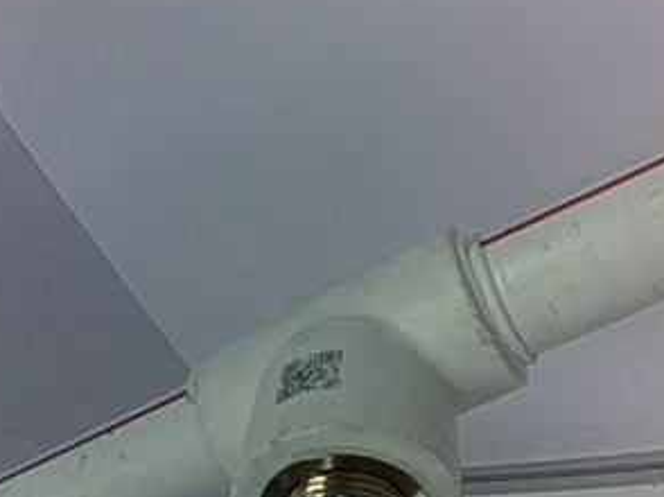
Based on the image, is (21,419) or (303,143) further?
(21,419)

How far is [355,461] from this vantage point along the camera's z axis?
118 mm

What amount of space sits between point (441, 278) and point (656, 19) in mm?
379

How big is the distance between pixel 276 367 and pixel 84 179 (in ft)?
2.282

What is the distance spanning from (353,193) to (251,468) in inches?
20.25

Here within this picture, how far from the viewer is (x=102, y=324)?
827mm

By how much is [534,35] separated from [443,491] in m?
0.417

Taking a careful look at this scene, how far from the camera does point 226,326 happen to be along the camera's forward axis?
81.1 centimetres

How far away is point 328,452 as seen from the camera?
11.8cm

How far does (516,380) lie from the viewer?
0.135 meters

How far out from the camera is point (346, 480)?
116mm

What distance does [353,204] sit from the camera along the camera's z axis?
635 millimetres

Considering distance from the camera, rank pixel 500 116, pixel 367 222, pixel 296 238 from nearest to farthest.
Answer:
pixel 500 116, pixel 367 222, pixel 296 238

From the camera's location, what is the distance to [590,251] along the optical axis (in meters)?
0.126

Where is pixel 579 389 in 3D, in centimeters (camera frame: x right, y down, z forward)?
(20.9, 11.7, 62.8)

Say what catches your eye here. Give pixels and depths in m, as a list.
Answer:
- tee socket [339, 376]: 0.128 m

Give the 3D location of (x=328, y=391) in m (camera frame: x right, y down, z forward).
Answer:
(-0.001, 0.023, 0.125)

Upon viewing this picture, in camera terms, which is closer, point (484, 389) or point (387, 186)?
point (484, 389)
